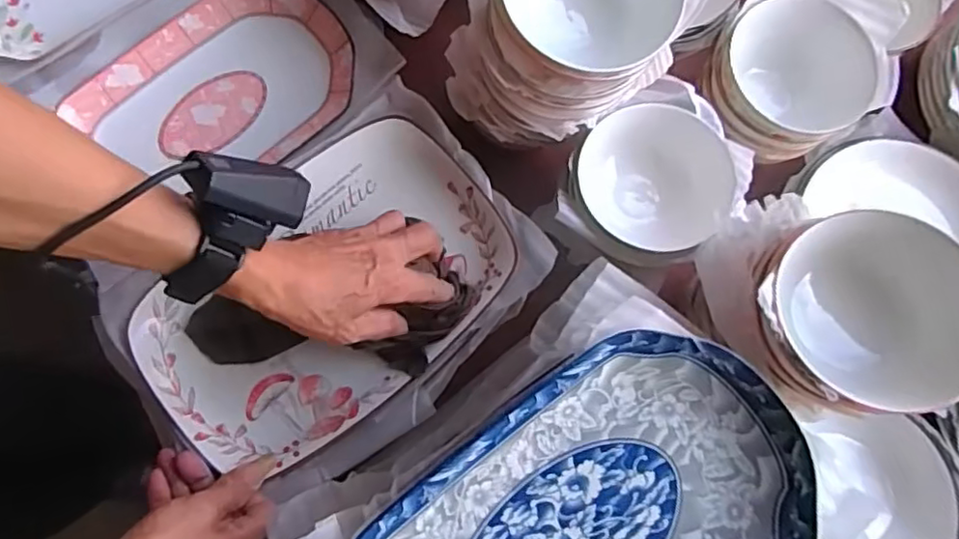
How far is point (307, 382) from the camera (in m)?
0.500
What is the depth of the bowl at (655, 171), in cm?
51.9
